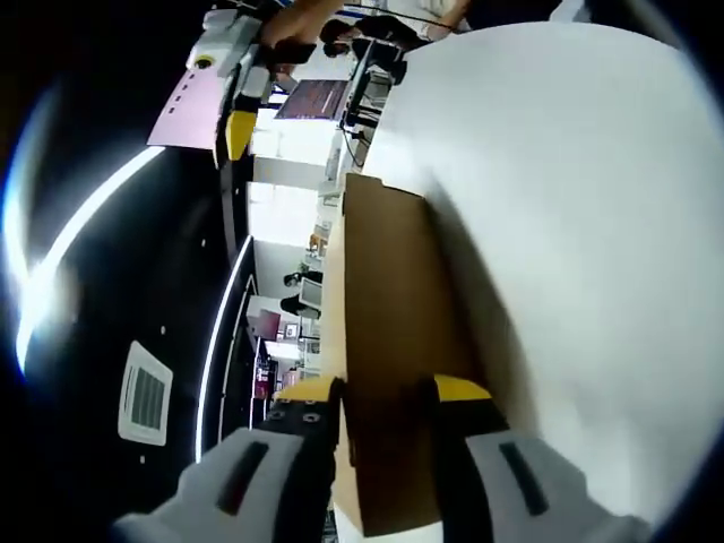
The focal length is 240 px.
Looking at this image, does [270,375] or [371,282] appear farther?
[270,375]

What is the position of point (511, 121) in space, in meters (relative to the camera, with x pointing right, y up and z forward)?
(0.100, 0.115, 0.132)

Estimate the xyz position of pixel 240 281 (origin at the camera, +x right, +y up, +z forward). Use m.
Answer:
(-3.281, -0.167, 5.010)

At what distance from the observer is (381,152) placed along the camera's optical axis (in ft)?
1.742

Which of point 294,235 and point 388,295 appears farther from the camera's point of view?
point 294,235

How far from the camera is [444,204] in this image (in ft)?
0.745

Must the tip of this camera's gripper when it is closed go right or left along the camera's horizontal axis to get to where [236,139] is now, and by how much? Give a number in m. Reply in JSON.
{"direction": "left", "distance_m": 0.128}

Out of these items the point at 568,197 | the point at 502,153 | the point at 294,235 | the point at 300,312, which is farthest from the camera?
the point at 294,235

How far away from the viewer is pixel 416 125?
1.056 feet

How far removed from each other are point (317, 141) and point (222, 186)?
210.1cm

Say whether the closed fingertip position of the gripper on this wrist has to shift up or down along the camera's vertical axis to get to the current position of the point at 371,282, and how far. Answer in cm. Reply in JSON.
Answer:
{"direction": "up", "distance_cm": 4.5}

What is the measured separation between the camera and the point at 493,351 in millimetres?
137

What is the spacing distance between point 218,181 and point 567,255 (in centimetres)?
468.1

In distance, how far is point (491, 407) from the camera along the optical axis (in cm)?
7.7

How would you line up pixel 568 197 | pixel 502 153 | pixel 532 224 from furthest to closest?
pixel 502 153, pixel 532 224, pixel 568 197

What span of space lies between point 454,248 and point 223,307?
4.820 metres

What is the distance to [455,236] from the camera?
202 millimetres

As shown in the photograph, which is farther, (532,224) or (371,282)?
(371,282)

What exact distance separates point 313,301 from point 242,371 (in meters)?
3.882

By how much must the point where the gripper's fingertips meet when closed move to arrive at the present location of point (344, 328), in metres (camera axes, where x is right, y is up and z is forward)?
(-0.016, 0.020, 0.004)

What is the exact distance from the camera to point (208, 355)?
3.173m

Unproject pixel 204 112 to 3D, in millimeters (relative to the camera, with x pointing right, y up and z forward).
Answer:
(-639, 592, 543)

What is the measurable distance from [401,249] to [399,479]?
16.4 centimetres

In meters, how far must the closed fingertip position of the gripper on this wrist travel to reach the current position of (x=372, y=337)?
0.016

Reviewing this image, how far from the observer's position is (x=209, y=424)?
3.001 meters

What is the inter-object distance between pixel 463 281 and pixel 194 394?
425.6 centimetres

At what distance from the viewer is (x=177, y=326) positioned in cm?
242.7
